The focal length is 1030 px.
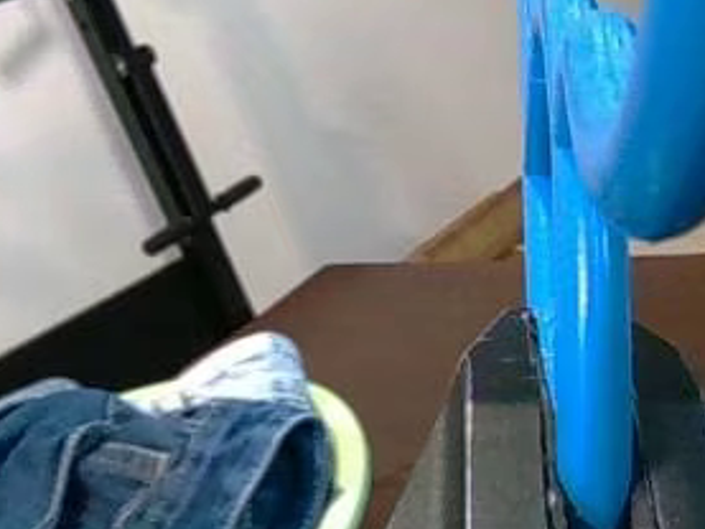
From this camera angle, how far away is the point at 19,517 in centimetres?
45.4

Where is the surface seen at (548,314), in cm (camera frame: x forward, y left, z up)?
(8.7, -1.7, -0.4)

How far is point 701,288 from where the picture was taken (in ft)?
2.040

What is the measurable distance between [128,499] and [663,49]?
15.91 inches

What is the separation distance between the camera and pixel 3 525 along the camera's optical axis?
1.487 ft

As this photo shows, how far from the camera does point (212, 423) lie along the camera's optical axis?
1.365 feet

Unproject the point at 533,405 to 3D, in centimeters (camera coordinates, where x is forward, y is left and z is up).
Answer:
(8.1, -1.4, -1.1)

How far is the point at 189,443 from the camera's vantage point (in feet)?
1.369

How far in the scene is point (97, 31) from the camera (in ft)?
4.935

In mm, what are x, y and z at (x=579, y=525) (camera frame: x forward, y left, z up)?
(74, -16, -19)

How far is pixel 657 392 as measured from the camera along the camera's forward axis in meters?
0.081

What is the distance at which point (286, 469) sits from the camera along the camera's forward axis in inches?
15.84

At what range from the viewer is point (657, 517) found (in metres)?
0.071
